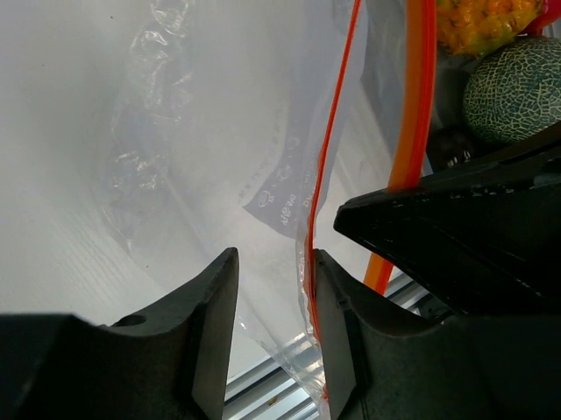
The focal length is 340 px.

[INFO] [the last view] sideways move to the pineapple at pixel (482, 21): 193mm right
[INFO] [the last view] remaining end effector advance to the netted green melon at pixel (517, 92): 221mm
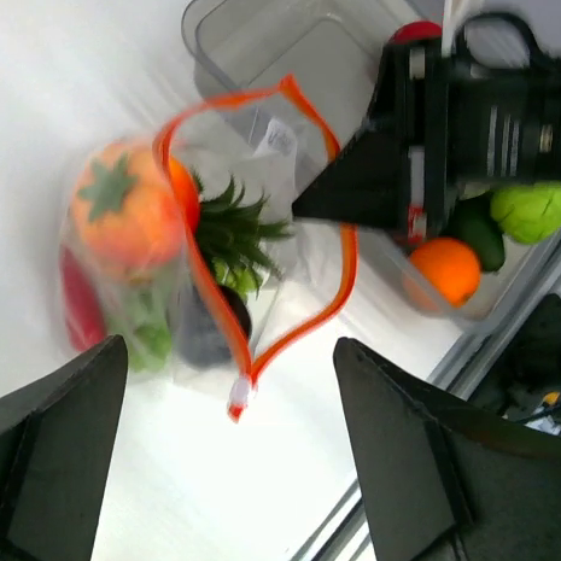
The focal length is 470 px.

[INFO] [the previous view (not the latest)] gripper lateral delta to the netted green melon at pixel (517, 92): 229mm right
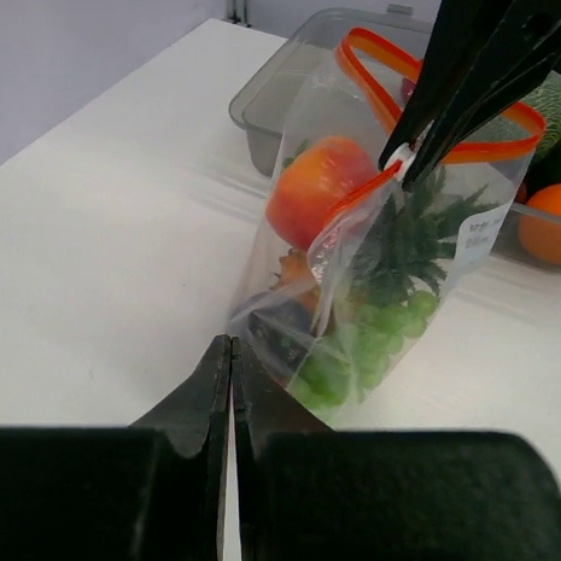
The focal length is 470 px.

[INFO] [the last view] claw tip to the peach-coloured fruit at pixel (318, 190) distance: 178mm
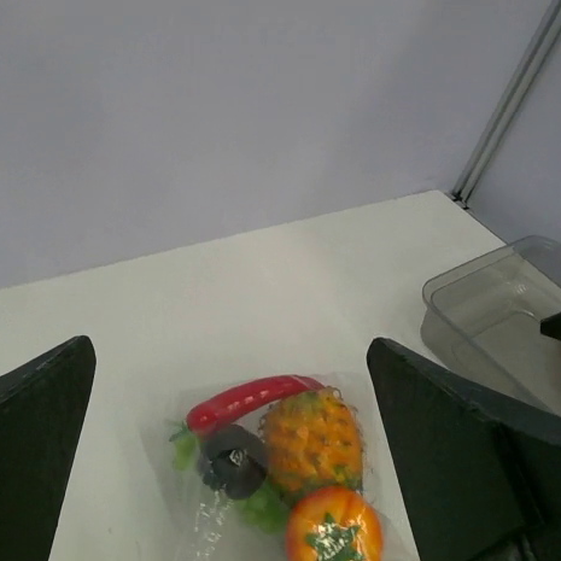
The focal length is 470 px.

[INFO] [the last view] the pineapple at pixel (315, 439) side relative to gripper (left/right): right
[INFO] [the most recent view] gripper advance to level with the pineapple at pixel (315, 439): 94mm
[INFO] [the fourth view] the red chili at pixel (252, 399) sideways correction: 13mm right
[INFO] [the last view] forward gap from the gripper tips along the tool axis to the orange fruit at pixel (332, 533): 12mm
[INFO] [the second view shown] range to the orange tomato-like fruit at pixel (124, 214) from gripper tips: 156mm
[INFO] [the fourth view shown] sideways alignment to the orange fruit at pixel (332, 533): 75mm right
